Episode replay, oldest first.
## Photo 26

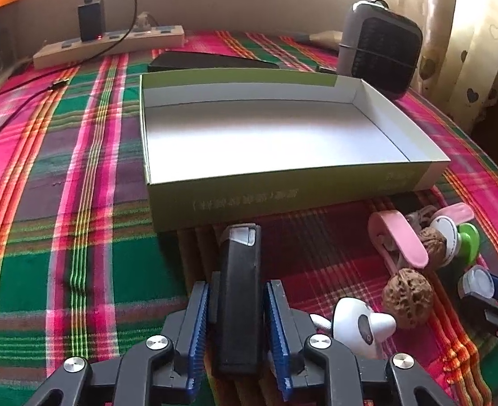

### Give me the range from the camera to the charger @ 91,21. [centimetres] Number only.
31.3

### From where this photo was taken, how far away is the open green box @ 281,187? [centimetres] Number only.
14.7

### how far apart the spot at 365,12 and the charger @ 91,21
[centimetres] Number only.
39.8

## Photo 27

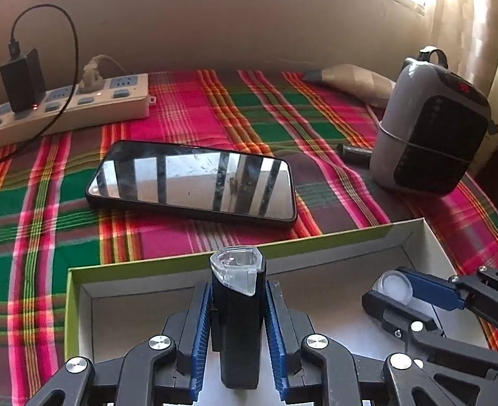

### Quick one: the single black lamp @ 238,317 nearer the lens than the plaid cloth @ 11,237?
Yep

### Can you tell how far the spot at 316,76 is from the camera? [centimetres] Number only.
41.2

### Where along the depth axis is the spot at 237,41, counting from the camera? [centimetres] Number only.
39.2

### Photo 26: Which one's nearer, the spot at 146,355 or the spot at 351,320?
spot at 146,355

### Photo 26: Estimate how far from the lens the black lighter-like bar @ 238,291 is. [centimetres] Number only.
10.1

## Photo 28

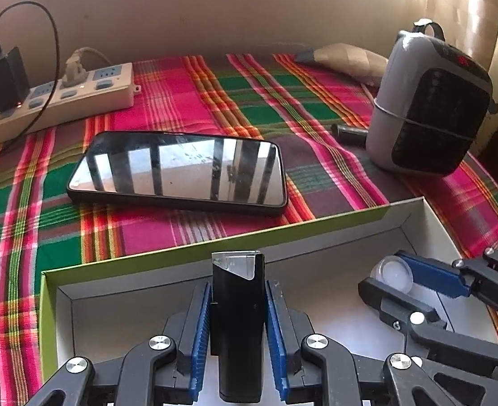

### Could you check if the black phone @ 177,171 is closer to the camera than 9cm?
Nope

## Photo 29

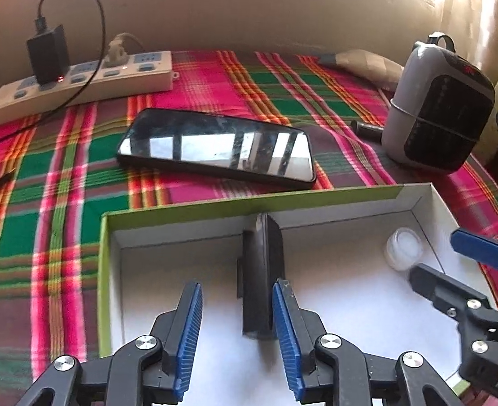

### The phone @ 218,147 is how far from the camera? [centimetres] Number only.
21.9

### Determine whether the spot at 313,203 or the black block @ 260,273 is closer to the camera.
black block @ 260,273

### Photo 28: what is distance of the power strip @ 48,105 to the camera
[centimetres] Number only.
22.0

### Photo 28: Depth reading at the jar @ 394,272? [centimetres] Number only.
15.0

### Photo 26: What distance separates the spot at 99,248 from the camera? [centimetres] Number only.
13.3

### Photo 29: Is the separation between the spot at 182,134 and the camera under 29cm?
Yep

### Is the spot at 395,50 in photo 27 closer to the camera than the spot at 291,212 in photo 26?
Nope

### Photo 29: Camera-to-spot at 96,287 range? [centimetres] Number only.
14.1

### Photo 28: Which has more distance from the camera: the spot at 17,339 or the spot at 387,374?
spot at 17,339

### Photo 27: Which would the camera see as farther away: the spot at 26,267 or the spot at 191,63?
spot at 191,63

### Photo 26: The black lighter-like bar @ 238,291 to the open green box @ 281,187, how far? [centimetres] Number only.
6.5

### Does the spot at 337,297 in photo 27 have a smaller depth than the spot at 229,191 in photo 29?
Yep

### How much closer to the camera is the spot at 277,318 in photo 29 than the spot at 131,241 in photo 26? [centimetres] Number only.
3.6

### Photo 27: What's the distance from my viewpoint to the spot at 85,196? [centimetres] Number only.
18.2

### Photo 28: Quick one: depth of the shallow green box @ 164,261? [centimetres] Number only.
13.0

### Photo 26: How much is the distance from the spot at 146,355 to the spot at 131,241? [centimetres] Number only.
8.4

